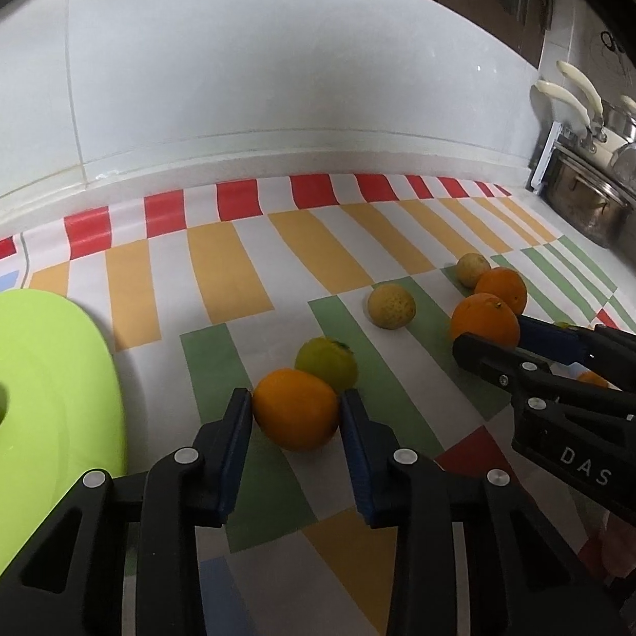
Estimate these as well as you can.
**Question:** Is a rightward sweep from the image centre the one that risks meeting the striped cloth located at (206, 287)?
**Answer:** No.

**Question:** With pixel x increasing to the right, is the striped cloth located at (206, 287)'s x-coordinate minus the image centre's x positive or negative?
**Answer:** Negative.

